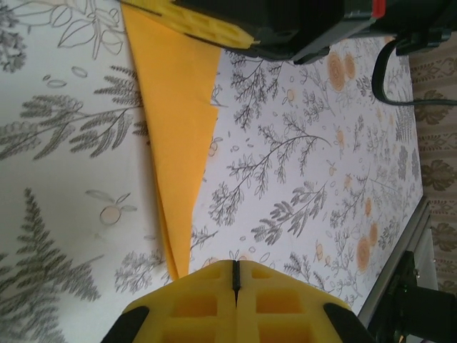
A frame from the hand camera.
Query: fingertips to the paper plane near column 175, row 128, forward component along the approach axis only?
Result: About 62 millimeters along the axis.
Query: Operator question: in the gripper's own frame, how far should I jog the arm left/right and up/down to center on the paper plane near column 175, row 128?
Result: It's 29 millimeters left and 31 millimeters up in the gripper's frame.
